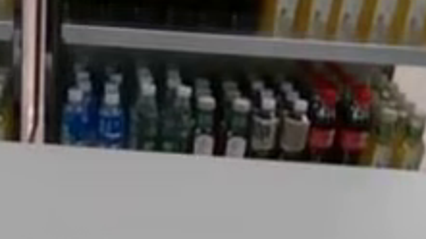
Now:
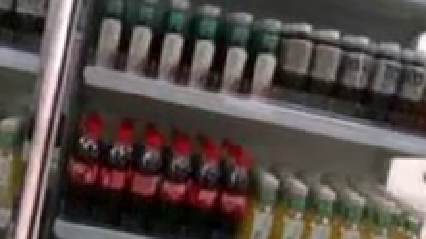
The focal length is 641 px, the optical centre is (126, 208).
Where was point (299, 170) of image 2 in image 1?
out of view
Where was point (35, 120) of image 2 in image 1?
out of view
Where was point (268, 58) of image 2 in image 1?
out of view
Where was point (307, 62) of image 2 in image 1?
out of view
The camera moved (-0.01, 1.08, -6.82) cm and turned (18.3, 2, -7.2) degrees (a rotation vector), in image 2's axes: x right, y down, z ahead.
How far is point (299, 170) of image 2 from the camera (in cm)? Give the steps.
Same point in image 1: out of view, so can't triangulate
Estimated depth ≈ 177.4 cm
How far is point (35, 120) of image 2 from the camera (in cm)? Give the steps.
Same point in image 1: out of view, so can't triangulate
Estimated depth ≈ 132.0 cm
